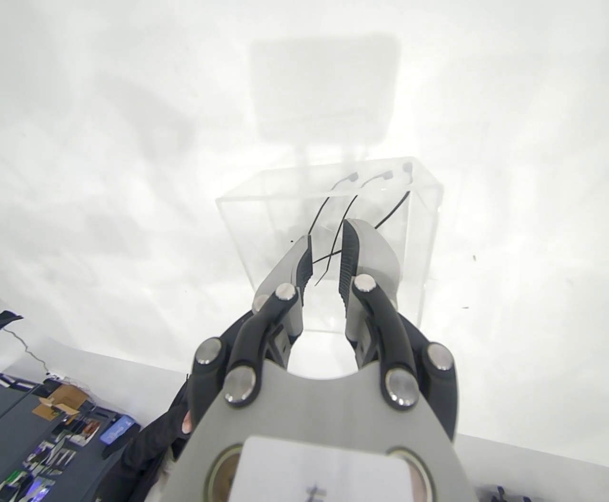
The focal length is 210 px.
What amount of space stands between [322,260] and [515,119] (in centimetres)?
12.5

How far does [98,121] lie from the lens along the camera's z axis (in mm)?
128

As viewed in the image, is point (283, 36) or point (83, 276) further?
point (83, 276)

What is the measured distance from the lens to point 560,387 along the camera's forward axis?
18.4cm

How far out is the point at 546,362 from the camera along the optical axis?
0.170 m

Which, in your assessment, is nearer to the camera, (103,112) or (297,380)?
(297,380)

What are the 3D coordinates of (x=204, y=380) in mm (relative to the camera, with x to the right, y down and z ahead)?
(-35, 43, 63)

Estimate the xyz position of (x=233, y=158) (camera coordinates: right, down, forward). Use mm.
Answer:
(-53, -45, 125)

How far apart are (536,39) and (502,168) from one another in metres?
0.049

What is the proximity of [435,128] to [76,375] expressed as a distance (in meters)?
4.352

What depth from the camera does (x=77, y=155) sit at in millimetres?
144

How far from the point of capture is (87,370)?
8.029 ft

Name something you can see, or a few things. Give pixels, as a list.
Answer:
- clear plastic box (416, 254)

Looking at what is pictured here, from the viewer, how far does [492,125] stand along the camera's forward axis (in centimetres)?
9.6

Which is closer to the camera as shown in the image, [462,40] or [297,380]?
[297,380]

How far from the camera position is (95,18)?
0.331 ft

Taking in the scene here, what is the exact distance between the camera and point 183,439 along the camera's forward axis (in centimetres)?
73.9

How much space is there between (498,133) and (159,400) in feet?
12.752
